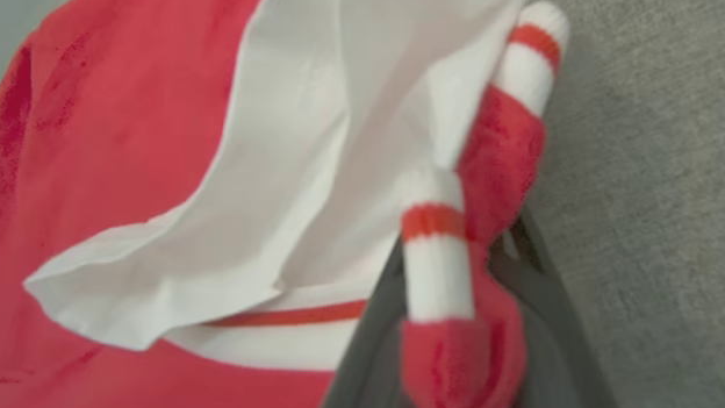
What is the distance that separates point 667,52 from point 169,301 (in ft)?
0.407

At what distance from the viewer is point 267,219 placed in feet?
0.425

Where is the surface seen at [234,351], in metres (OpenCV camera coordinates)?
(-0.028, 0.032, 0.136)

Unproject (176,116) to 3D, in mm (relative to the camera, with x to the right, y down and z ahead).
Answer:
(-65, -31, 211)

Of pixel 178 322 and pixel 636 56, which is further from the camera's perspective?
pixel 178 322

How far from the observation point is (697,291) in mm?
99

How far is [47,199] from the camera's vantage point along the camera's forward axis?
0.269 m

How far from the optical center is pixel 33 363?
24.8 cm

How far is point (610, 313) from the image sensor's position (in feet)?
0.357

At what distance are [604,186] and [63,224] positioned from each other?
222mm

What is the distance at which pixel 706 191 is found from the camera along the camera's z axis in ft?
0.328

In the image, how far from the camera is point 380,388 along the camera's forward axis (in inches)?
2.64

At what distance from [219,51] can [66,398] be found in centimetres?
12.6

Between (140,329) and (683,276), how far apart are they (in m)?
0.123

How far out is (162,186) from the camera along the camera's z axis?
0.208 m

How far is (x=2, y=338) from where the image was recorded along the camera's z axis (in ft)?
0.893

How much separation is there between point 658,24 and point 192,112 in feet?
0.499

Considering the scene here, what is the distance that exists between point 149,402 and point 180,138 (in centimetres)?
8.4

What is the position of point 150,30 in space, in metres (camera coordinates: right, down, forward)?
(-0.084, -0.070, 0.238)
